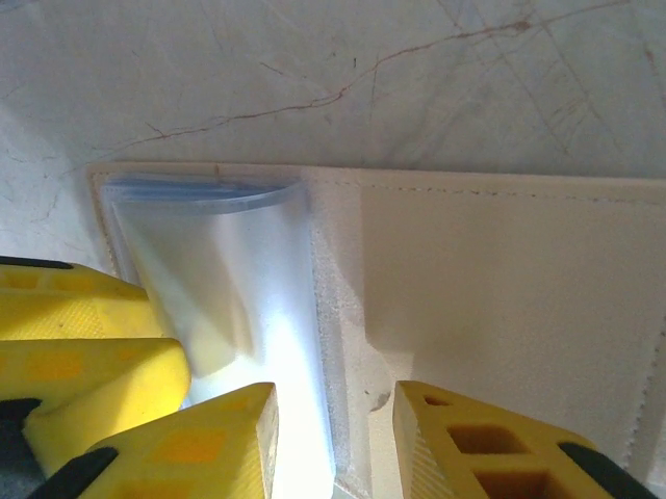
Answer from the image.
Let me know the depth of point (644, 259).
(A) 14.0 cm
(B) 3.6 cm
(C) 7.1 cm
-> (C) 7.1 cm
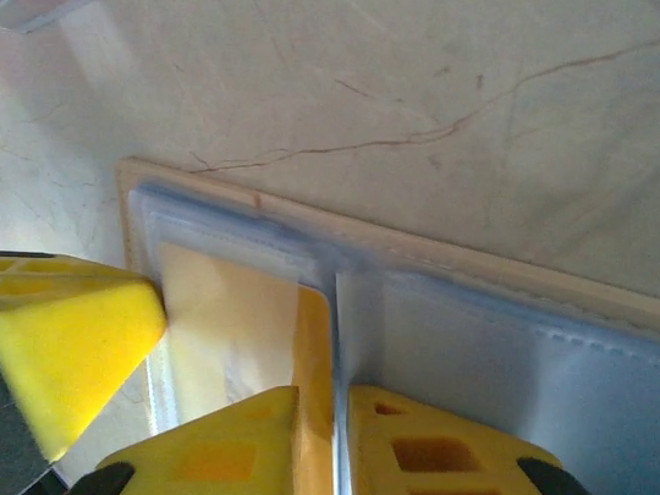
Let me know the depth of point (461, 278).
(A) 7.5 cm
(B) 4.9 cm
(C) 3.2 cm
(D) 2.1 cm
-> (A) 7.5 cm
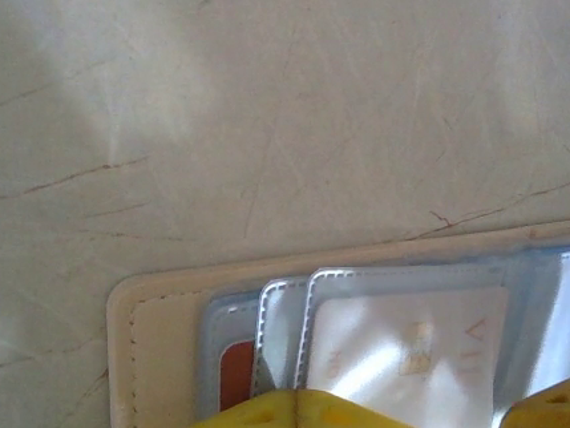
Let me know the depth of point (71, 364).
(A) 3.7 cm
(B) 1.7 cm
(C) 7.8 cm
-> (C) 7.8 cm
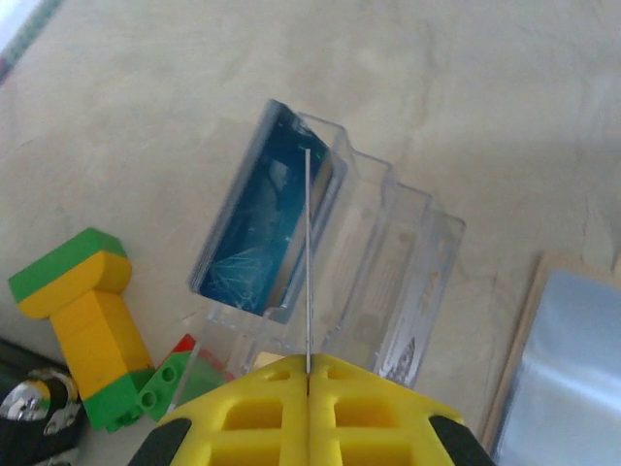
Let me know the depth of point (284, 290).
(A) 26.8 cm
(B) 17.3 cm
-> (B) 17.3 cm
